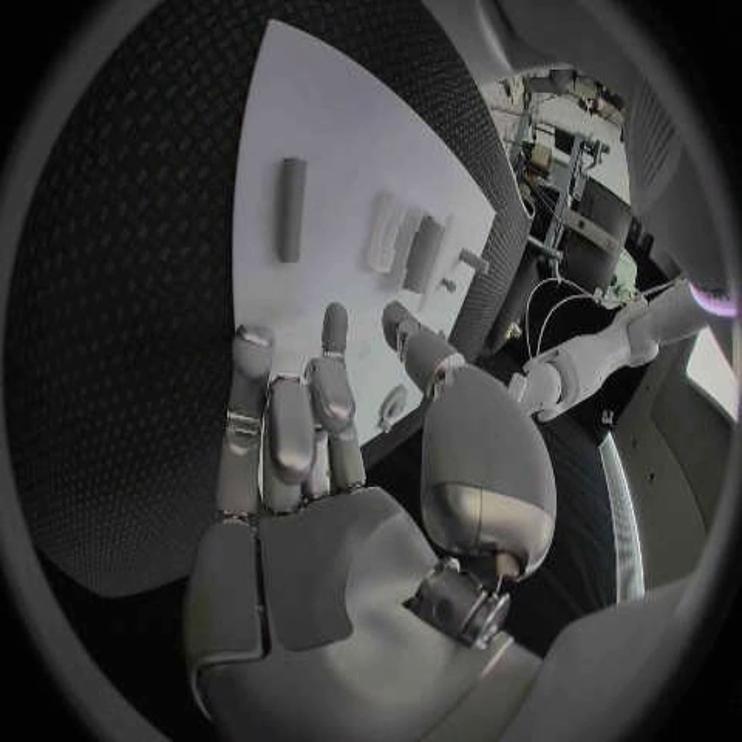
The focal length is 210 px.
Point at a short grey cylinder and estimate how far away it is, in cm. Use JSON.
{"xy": [292, 184], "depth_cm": 9.2}
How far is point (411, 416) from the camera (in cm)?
51.9
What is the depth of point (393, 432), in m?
0.48
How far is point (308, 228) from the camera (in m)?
0.13
